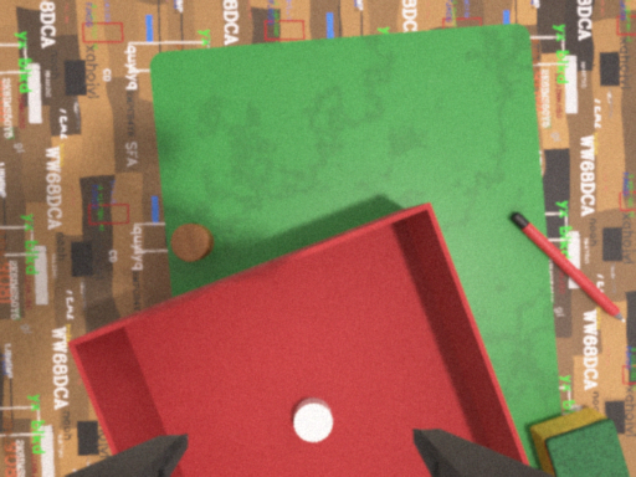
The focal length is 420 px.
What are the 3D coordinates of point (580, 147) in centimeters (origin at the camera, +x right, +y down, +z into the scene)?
(23.2, -8.1, 37.3)

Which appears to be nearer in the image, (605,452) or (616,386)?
(605,452)

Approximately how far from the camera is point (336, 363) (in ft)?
1.20

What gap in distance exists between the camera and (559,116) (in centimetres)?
37.2

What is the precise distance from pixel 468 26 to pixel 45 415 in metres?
0.50

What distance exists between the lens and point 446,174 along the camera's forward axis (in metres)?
0.37

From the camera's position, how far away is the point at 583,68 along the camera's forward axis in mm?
372

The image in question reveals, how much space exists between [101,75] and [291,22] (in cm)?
16.9

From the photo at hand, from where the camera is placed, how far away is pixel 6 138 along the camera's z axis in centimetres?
35.9

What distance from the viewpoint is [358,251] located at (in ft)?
1.20

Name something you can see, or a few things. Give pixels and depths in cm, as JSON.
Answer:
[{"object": "cap", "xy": [313, 420], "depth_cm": 35.3}, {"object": "cylinder", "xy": [191, 242], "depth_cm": 34.4}, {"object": "bin", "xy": [299, 343], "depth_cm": 36.5}, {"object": "pen", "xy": [567, 265], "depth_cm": 36.3}, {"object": "sponge", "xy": [580, 446], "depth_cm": 34.7}]

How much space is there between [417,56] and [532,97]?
0.11 m

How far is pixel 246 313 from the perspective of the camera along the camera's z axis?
1.191ft

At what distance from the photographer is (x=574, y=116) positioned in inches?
14.65

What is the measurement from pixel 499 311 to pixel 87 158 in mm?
382

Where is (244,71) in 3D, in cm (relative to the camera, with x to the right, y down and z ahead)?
(-6.4, -14.4, 36.3)
